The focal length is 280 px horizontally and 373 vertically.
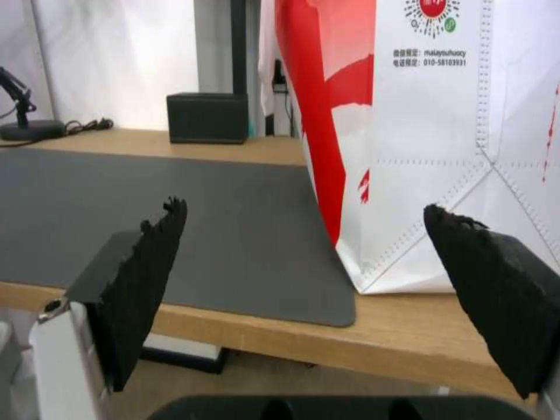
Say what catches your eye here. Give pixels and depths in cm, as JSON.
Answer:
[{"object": "bag", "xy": [431, 146], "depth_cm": 23.3}]

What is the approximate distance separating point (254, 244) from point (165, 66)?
0.749 meters

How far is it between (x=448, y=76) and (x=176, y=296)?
26.5 centimetres

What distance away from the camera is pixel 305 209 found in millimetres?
406

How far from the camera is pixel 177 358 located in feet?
4.161

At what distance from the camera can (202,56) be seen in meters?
0.900

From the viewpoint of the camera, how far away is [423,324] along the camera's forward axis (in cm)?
22.3

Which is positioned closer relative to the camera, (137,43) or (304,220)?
(304,220)

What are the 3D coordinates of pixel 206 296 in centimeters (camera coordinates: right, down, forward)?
(-6.6, 5.9, 25.3)

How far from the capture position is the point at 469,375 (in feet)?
0.657

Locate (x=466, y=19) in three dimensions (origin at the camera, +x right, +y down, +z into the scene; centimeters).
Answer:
(14.0, -10.7, 21.3)

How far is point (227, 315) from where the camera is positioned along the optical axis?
237mm

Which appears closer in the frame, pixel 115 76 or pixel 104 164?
pixel 104 164

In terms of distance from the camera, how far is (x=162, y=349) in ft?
4.220

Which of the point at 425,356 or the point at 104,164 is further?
the point at 104,164

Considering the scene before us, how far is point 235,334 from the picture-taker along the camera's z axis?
23.7 centimetres

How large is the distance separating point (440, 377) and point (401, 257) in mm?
75

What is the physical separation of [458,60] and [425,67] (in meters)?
0.025
